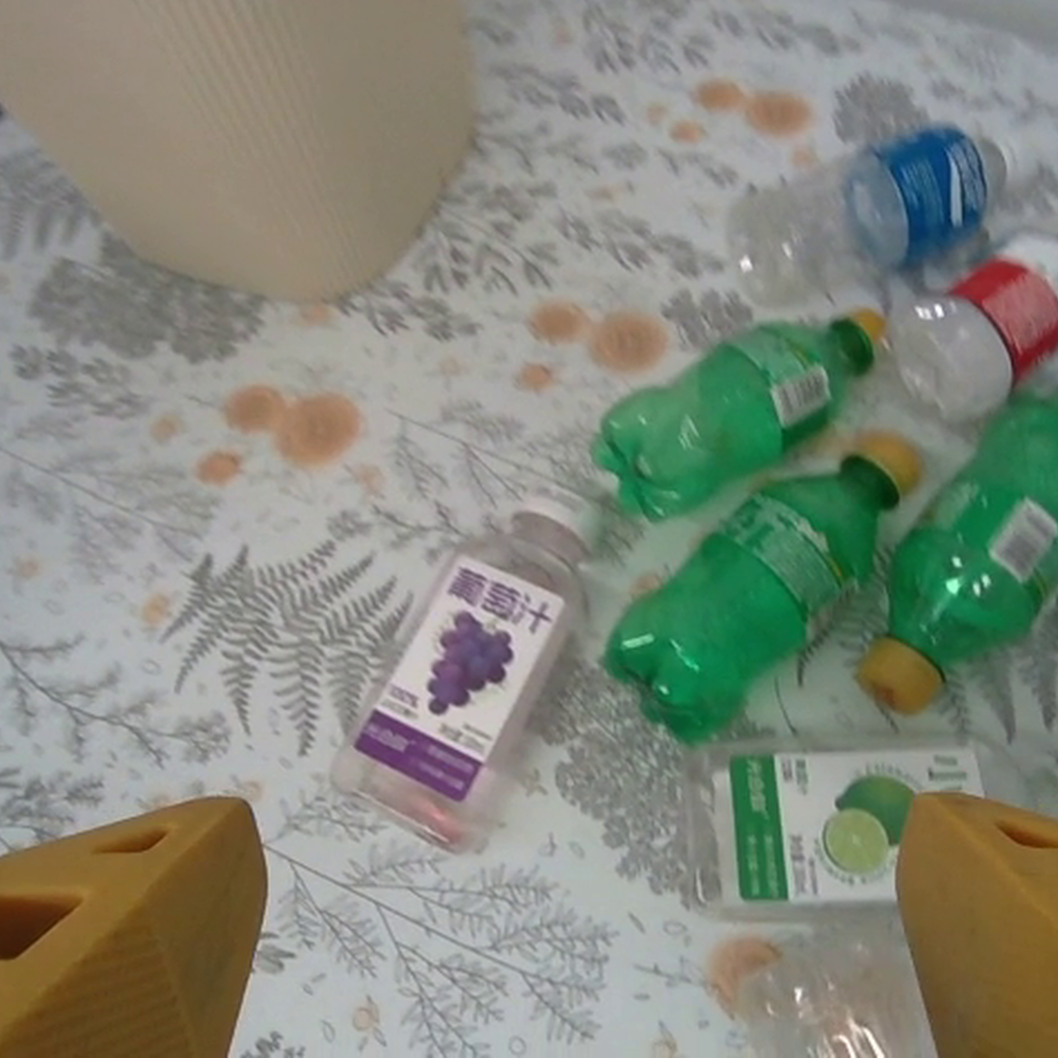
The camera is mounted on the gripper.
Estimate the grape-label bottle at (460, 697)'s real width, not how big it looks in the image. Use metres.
0.06 metres

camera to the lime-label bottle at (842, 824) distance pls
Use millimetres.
323 millimetres

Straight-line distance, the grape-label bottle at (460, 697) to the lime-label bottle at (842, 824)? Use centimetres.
15 centimetres

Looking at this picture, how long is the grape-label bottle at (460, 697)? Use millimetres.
152 millimetres

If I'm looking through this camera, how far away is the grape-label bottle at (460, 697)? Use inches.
14 inches

